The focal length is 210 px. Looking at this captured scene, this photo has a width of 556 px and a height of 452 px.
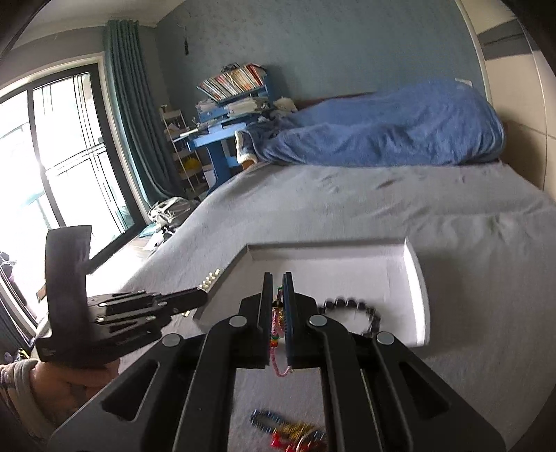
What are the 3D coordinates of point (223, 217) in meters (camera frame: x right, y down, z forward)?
(-0.159, -0.032, 0.645)

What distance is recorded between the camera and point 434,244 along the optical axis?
311mm

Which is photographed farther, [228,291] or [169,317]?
[228,291]

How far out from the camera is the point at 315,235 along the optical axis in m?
0.447

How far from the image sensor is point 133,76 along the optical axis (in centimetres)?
132.2

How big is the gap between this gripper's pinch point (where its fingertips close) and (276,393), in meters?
0.151

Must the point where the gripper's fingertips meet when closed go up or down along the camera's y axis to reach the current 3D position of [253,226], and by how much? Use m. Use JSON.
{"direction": "up", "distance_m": 0.042}

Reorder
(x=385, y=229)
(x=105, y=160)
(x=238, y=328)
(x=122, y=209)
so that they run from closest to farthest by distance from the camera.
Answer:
(x=238, y=328) → (x=385, y=229) → (x=105, y=160) → (x=122, y=209)

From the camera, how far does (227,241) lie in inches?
20.21

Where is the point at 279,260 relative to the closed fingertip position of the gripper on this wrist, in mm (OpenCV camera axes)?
(7, 23, 266)

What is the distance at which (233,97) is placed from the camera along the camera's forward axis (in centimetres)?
154.3

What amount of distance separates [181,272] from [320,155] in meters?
0.804

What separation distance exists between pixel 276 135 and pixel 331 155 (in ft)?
1.130

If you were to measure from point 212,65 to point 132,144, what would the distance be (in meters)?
1.080

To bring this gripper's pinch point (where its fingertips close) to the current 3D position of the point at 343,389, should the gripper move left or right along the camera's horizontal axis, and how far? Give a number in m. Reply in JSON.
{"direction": "right", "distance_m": 0.018}

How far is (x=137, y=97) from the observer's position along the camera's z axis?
144.1 centimetres

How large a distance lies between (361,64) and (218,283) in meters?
1.807

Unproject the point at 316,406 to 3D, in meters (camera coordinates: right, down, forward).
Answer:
(0.041, 0.180, 0.157)

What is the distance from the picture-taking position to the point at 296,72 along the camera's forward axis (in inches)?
56.42

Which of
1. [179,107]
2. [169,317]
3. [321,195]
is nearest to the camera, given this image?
[169,317]

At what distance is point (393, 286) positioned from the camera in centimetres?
26.5

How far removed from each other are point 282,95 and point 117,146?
5.336 ft

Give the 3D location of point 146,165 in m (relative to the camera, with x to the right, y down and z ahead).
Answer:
(-1.199, -0.582, 1.671)

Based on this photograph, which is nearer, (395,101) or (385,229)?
(385,229)

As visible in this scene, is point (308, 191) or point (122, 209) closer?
point (308, 191)

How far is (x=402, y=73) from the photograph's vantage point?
111.5cm
